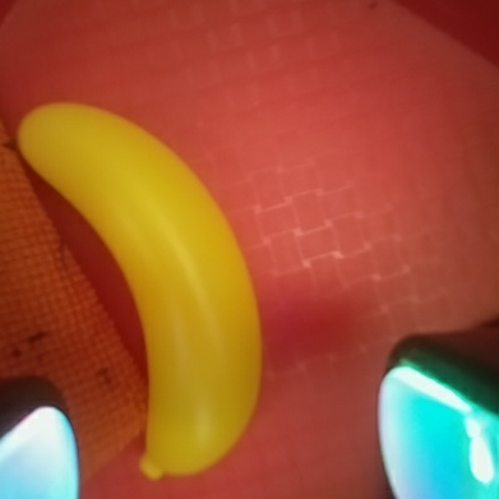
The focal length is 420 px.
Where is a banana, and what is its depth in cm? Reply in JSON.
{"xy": [158, 290], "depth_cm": 8.4}
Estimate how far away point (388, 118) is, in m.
0.106
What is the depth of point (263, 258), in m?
0.103
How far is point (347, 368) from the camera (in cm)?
10.4
